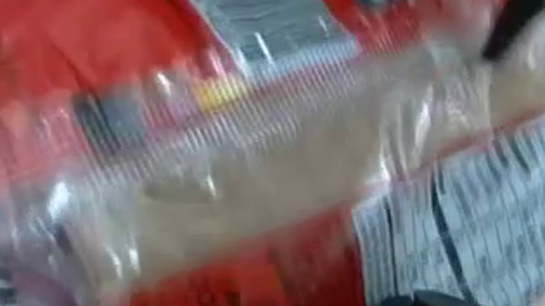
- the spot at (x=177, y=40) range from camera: 11.3 cm.
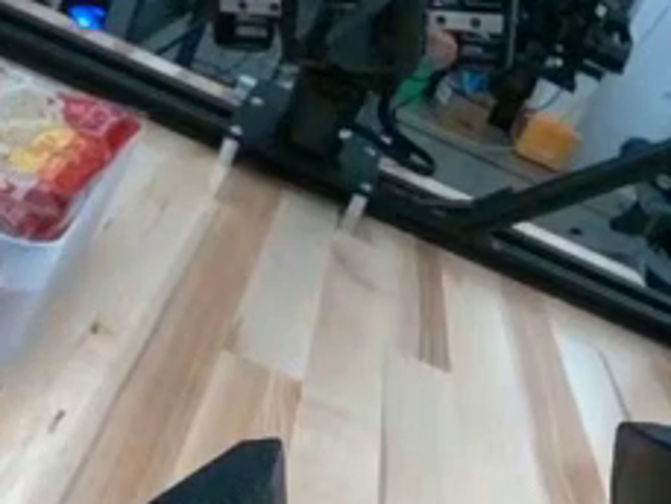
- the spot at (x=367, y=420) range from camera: 47.7 cm.
